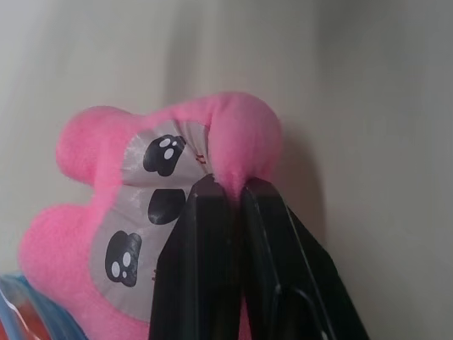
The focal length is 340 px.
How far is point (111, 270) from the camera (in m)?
0.103
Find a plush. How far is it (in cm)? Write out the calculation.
Pixel: (88, 255)
Endpoints: (62, 305), (204, 98)
Size in pixels = √((204 - 62)² + (305 - 98)²) = 251 px
True size ≈ 8.9 cm
Distance from the camera = focal length × true size / size in pixels = 340 × 8.9 / 251 = 12.1 cm
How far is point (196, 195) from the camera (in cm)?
7.8
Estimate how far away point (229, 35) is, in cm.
18.7
